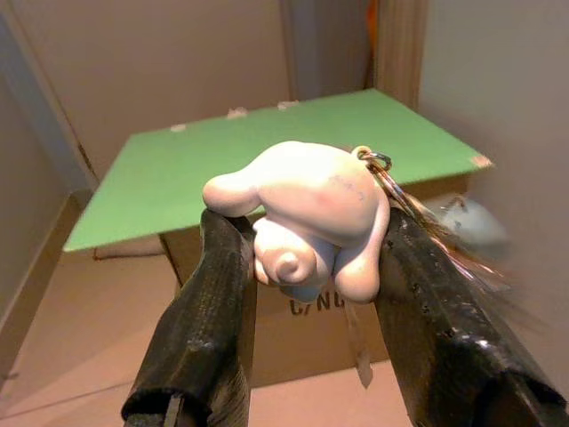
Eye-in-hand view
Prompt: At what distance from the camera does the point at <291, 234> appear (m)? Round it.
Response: About 0.08 m from the camera.

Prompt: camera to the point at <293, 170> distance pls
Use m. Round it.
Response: I'd say 0.08 m.

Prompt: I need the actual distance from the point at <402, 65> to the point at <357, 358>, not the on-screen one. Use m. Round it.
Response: My estimate is 0.76 m.

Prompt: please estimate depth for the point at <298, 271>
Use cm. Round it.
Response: Close to 8 cm.

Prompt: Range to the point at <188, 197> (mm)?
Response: I'd estimate 517 mm.

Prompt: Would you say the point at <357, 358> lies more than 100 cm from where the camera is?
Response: no

